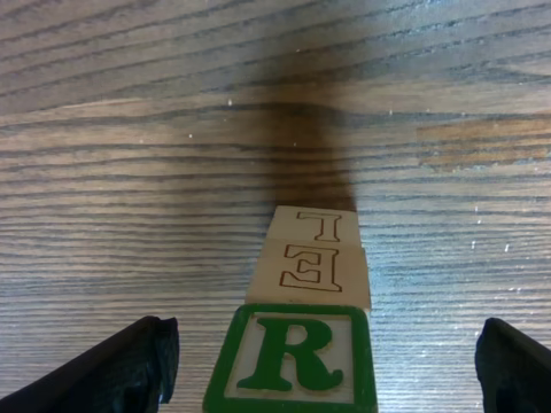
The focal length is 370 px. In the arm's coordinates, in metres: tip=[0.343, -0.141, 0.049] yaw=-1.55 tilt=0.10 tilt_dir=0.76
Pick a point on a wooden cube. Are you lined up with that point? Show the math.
Wooden cube: at (295, 360)
Where the gripper would land: (320, 240)
Offset right in the image ≈ -0.001 m
Offset up in the image ≈ 0.013 m (measured parallel to the ground, though from here the point appears below the landing spot)
Image right, in the arm's axes = (cos(yaw), sin(yaw)) = (cos(-1.55), sin(-1.55)) = (0.021, -1.000)
Image up, in the arm's axes = (-sin(yaw), cos(yaw)) = (1.000, 0.021)
Move = offset right × image right + offset up × image up = -0.001 × (0.021, -1.000) + 0.013 × (1.000, 0.021) = (0.013, 0.001) m
New position = tip + move = (0.343, -0.141) + (0.013, 0.001) = (0.356, -0.140) m
Length of the move = √(0.013² + 0.001²) = 0.013 m
Lined up (within 0.02 m)? 0.013 < 0.02, so yes
